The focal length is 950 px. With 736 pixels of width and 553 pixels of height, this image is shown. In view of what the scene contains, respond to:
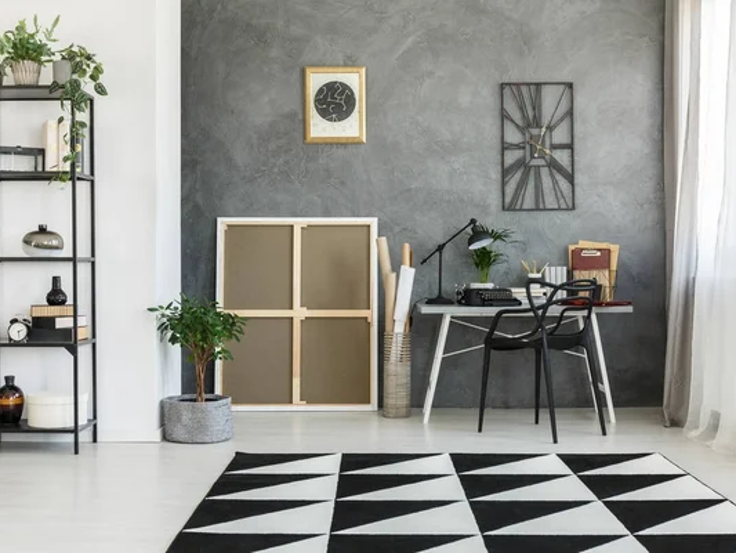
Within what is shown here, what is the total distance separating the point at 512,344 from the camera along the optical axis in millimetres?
5299

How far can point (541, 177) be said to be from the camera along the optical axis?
6215 mm

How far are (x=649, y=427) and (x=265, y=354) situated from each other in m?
2.41

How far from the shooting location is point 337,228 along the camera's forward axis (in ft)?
20.4

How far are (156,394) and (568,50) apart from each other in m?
3.42

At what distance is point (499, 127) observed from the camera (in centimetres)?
623

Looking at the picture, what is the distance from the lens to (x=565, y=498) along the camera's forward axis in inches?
152

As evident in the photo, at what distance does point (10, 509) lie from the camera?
3.72 meters

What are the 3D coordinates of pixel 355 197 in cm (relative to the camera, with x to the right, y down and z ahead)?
(-8, -52, 624)

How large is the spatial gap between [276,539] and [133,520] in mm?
629

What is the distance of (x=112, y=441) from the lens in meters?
5.14

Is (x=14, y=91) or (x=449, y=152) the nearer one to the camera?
(x=14, y=91)

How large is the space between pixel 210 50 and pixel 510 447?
10.6ft

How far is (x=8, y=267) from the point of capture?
16.7ft

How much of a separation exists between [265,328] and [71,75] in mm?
2099

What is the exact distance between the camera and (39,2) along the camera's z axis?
508cm

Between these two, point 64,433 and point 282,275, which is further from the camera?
point 282,275

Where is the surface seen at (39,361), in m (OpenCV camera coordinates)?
(-1.79, 0.46, 5.13)

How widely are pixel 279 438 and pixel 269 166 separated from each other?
6.25 ft

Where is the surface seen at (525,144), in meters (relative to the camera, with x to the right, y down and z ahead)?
(1.03, -0.86, 6.20)
